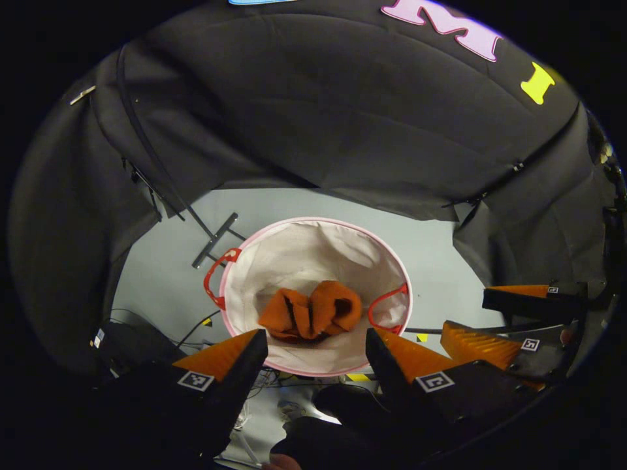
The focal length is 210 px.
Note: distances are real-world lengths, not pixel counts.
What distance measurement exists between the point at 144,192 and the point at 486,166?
1520 mm

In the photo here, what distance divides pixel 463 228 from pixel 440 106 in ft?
2.61

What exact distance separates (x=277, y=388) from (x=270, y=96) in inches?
38.56

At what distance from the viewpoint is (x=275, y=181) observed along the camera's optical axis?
88.7 cm

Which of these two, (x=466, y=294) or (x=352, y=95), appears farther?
(x=466, y=294)

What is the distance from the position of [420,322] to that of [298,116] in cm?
99.2

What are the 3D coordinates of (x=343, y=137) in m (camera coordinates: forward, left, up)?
(0.609, -0.098, 0.362)

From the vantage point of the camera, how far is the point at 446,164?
65.0 cm

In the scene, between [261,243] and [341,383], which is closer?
[261,243]

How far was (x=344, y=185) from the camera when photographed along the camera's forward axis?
84.6 cm

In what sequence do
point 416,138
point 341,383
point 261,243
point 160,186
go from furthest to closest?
point 160,186 → point 416,138 → point 341,383 → point 261,243

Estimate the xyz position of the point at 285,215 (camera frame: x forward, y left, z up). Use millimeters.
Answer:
(883, 119, 97)

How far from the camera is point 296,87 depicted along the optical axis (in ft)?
1.45

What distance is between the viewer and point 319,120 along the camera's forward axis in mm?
554

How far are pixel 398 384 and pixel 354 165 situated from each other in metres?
0.77

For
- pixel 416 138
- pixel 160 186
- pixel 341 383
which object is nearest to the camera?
pixel 341 383

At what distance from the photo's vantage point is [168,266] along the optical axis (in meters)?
0.73

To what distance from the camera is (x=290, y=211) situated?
0.89 metres

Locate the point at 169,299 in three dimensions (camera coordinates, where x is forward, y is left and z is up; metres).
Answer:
(0.657, 0.581, -0.294)

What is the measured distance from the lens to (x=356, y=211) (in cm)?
94.0

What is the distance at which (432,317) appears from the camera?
74.4 cm

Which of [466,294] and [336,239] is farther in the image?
[466,294]

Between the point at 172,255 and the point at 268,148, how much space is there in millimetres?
639
